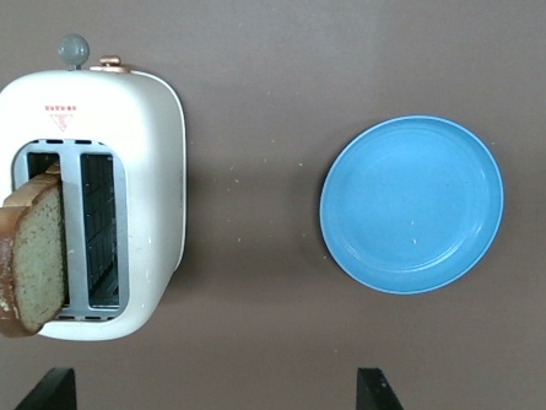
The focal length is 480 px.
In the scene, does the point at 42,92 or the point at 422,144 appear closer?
the point at 42,92

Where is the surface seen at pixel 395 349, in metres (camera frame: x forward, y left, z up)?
(0.588, -0.149, -0.175)

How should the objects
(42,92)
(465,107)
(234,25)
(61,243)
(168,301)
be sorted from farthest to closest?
(168,301), (465,107), (234,25), (61,243), (42,92)

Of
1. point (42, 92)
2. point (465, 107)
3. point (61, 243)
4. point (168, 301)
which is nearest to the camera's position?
point (42, 92)

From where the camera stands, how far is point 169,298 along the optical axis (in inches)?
22.03

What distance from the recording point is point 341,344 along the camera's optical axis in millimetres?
583

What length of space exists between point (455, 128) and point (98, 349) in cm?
48.3

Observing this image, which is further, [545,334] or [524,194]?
[545,334]

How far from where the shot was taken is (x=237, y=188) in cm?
53.1

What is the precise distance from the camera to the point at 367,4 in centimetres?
48.9

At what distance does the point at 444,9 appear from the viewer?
0.494 m

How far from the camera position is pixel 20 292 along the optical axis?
1.022 feet

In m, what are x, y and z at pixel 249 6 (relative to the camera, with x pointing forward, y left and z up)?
(0.484, 0.024, 0.204)

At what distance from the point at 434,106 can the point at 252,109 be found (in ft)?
0.646

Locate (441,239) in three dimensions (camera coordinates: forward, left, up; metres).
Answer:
(0.547, -0.189, -0.039)

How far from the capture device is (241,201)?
0.534m

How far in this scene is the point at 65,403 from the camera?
0.140 metres

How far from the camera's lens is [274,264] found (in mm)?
554

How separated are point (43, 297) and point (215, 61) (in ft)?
0.945

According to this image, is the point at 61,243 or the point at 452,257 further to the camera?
the point at 452,257

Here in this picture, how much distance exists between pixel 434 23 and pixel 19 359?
61.7 cm

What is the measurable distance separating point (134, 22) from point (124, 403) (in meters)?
0.455

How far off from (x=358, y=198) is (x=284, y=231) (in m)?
0.091
